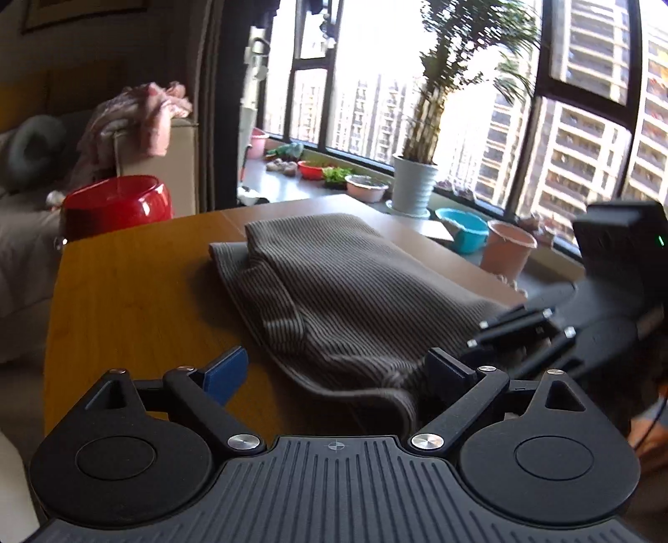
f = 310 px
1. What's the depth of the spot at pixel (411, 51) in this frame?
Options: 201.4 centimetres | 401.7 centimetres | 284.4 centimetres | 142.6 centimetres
201.4 centimetres
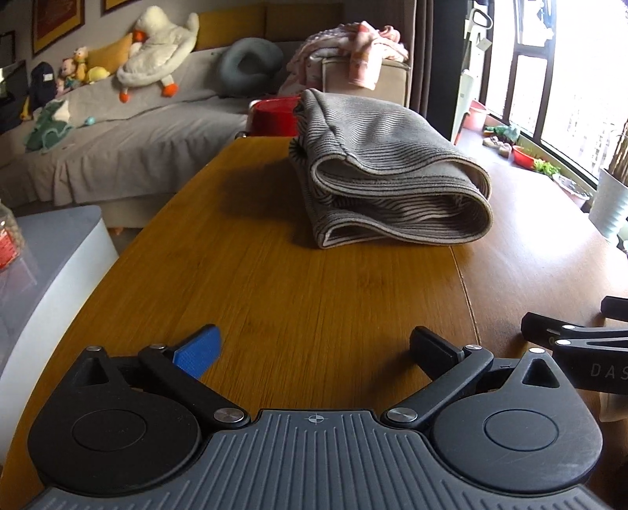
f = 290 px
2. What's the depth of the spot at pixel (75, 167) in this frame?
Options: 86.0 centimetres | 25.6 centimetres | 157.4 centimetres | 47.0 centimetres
86.0 centimetres
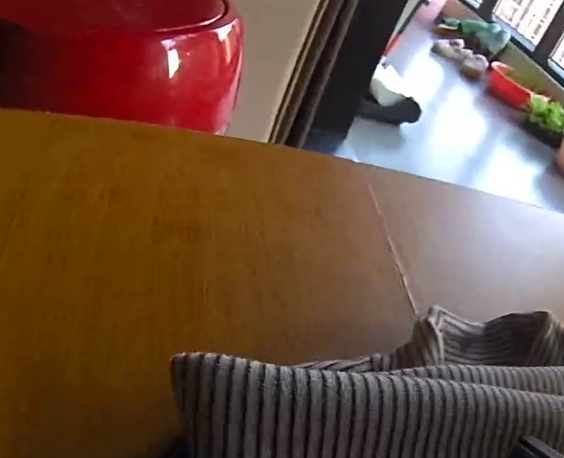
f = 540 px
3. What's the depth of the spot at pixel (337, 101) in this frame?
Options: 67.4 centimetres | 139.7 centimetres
139.7 centimetres
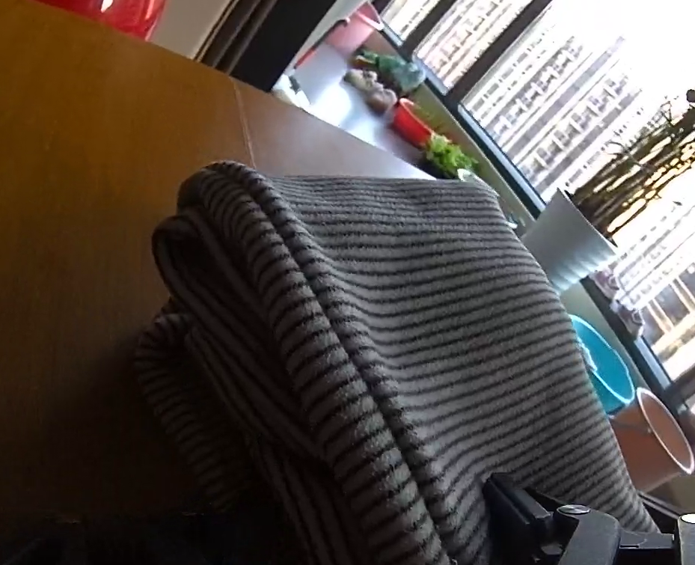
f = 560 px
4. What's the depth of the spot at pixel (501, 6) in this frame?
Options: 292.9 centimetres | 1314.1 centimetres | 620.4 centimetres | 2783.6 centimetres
292.9 centimetres
